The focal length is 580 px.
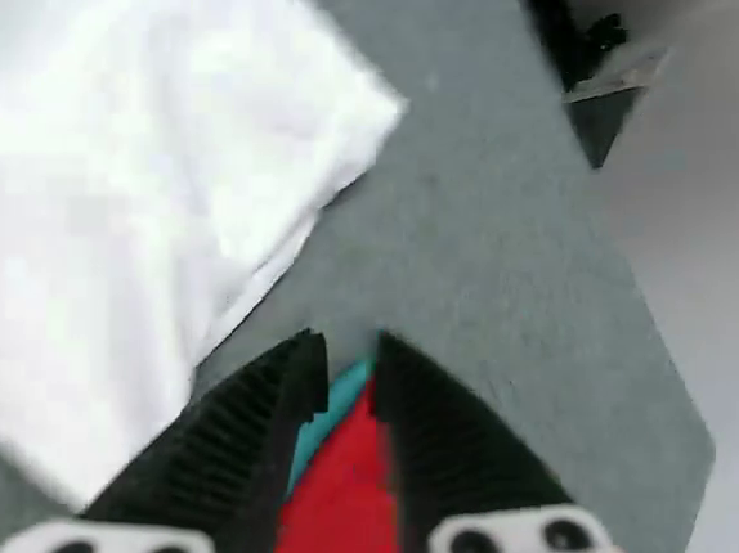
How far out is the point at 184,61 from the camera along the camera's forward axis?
24.3 centimetres

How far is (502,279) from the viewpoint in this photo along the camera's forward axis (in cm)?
36.7

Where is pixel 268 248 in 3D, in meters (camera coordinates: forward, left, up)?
(0.264, 0.046, 0.013)

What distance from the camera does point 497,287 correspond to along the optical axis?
364 mm

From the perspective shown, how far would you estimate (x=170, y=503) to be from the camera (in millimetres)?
84

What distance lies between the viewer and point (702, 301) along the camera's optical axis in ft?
2.335

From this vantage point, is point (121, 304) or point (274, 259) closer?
point (121, 304)

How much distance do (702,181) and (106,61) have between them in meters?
0.813

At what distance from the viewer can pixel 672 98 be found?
959 mm

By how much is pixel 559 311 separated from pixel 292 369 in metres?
0.320

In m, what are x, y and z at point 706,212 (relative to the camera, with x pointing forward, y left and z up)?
(0.777, -0.446, 0.085)

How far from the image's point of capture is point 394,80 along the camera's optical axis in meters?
0.316

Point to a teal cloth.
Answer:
(331, 413)

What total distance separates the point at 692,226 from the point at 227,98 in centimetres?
72.0

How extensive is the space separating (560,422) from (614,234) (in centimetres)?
15.4

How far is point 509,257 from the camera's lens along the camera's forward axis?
372mm

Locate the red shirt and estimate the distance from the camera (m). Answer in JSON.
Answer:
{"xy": [344, 509], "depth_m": 0.271}

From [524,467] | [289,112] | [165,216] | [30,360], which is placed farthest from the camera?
[289,112]

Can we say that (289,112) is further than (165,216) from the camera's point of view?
Yes
